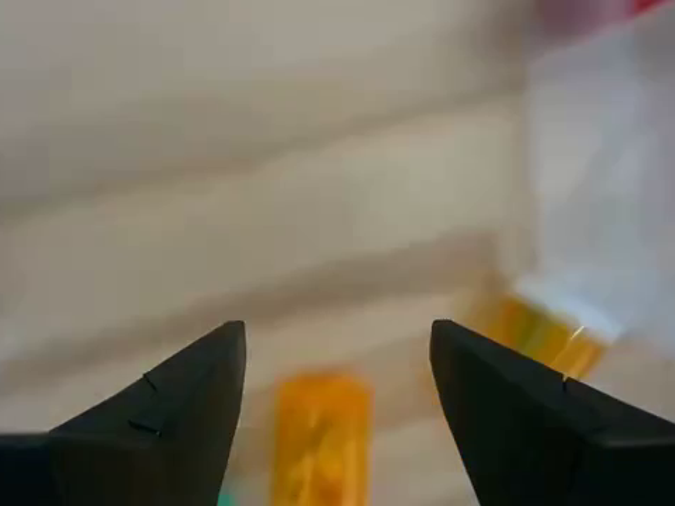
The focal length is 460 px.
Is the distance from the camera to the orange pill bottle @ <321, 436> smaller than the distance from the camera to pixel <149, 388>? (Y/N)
N

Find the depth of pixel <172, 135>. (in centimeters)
Depth: 18.0 centimeters.

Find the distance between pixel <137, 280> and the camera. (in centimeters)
Depth: 18.6 centimeters.

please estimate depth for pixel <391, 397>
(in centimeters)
About 22.1 centimeters.

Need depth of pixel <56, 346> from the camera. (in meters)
About 0.182 meters.

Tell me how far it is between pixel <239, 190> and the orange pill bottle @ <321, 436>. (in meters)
roughly 0.115 meters

